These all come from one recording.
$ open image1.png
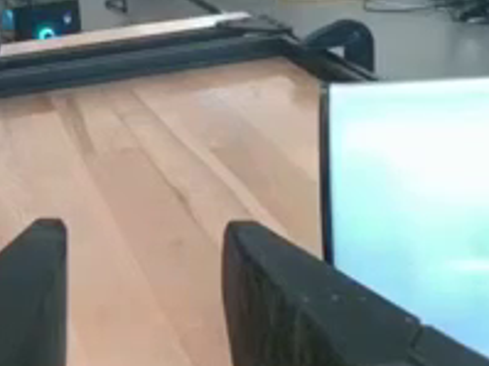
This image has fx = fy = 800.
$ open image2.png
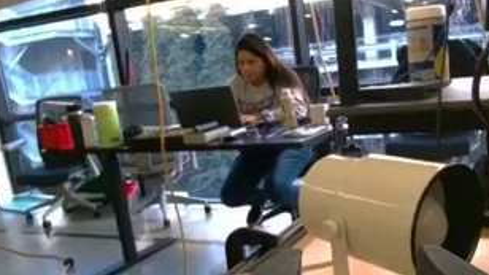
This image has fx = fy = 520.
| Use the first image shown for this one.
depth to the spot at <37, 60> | 30.1 inches |
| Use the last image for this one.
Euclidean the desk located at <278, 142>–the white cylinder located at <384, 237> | 66.5 inches |
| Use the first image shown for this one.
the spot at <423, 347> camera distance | 3.0 inches |
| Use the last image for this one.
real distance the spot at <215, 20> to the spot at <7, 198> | 99.4 inches |
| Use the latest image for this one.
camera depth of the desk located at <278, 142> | 82.3 inches |
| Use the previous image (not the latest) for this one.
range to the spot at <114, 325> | 15.8 inches |
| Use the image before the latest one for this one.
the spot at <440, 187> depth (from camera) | 8.4 inches |
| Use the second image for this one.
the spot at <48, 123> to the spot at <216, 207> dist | 53.2 inches |
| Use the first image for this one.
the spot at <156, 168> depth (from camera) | 22.3 inches |
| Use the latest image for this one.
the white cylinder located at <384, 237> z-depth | 15.8 inches |
